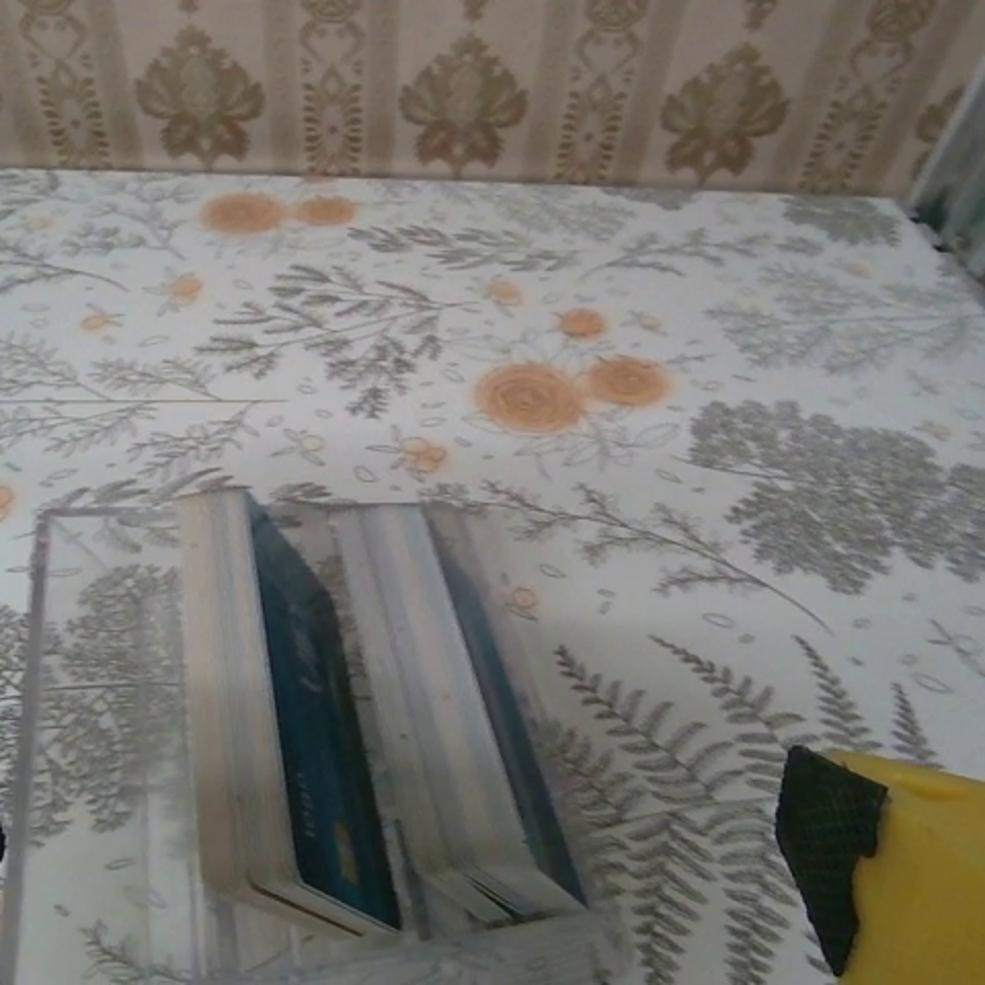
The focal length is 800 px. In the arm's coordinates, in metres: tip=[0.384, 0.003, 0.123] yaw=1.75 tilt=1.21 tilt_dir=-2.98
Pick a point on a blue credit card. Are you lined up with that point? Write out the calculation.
Blue credit card: at (343, 867)
Where the gripper would land if lowered vertically: below the picture
Gap right in the picture ≈ -0.006 m
Gap up in the picture ≈ 0.013 m
Picture right, in the arm's axes = (cos(yaw), sin(yaw)) = (cos(1.75), sin(1.75)) = (-0.178, 0.984)
Picture up, in the arm's axes = (-sin(yaw), cos(yaw)) = (-0.984, -0.178)
Move = gap right × picture right + gap up × picture up = -0.006 × (-0.178, 0.984) + 0.013 × (-0.984, -0.178) = (-0.012, -0.008) m
Goal = tip + move = (0.384, 0.003) + (-0.012, -0.008) = (0.372, -0.005) m
Distance to move = √((-0.012)² + (-0.008)²) = 0.014 m
Lined up (within 0.02 m)? 0.014 < 0.02, so yes
